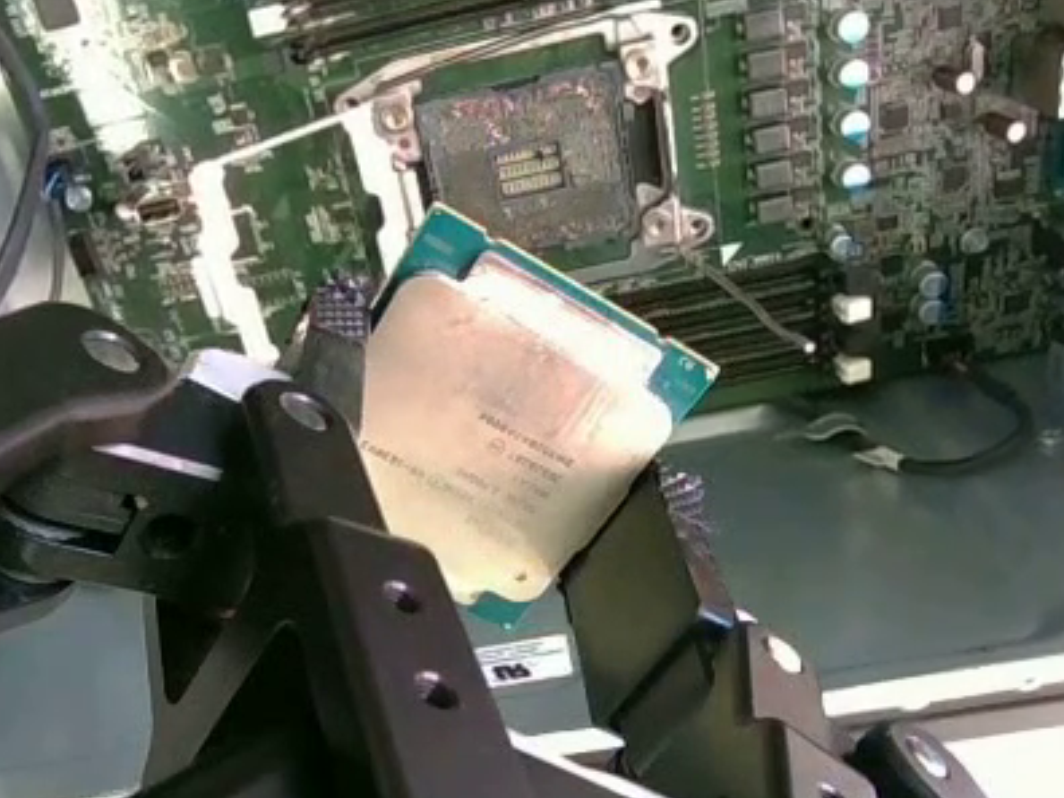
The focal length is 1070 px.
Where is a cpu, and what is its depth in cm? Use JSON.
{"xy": [527, 447], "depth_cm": 14.5}
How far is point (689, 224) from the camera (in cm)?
32.0
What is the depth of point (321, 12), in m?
0.290
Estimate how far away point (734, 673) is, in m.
0.115
